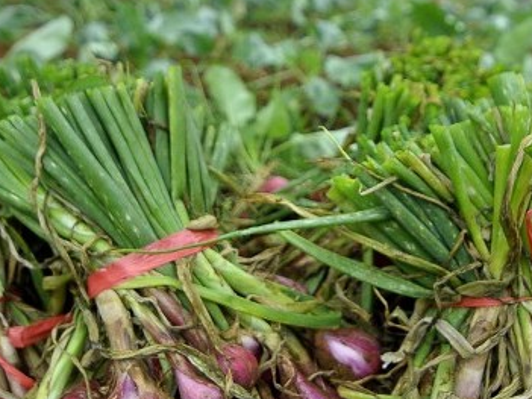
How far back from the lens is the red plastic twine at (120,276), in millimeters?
357 mm
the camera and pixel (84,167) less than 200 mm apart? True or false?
false
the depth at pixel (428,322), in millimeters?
348 mm
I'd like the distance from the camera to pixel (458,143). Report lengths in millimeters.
343 mm
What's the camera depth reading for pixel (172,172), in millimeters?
393 mm
